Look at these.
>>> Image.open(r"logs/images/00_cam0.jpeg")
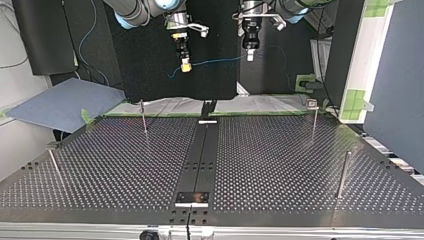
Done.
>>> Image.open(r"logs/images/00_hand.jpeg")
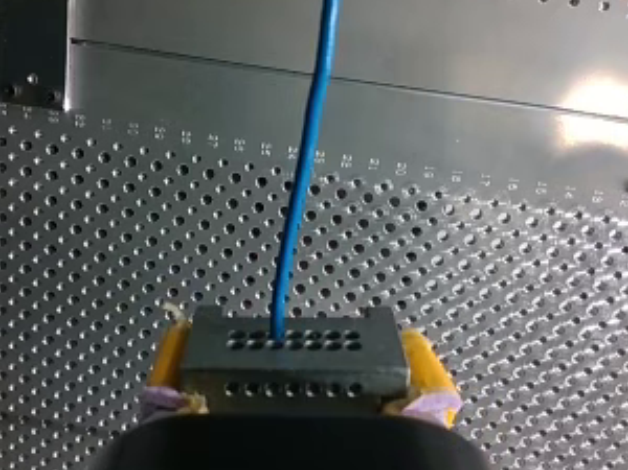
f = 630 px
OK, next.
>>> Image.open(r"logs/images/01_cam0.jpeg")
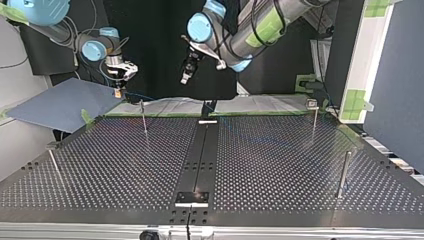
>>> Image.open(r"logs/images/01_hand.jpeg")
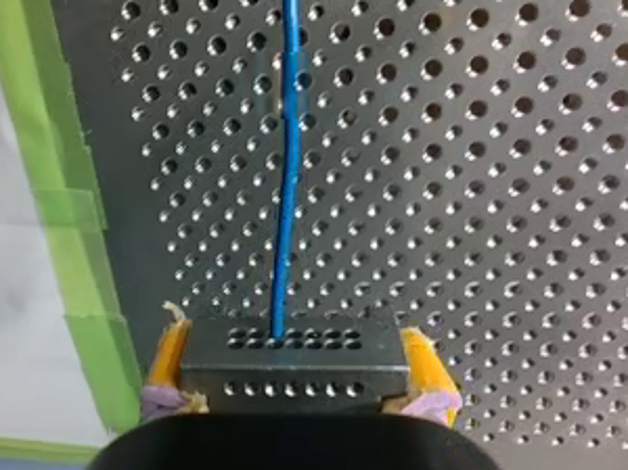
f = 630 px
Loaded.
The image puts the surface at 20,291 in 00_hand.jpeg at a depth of 19.8 inches.
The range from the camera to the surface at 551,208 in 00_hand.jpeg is 18.3 inches.
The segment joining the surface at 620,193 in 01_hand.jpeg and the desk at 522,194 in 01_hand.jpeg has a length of 1.7 inches.
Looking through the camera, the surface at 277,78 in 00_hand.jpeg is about 17.7 inches away.
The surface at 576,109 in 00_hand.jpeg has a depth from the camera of 17.5 inches.
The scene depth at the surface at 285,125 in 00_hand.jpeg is 18.0 inches.
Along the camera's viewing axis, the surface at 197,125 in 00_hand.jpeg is 18.1 inches out.
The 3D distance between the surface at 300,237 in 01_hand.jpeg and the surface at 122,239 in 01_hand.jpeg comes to 4.3 inches.
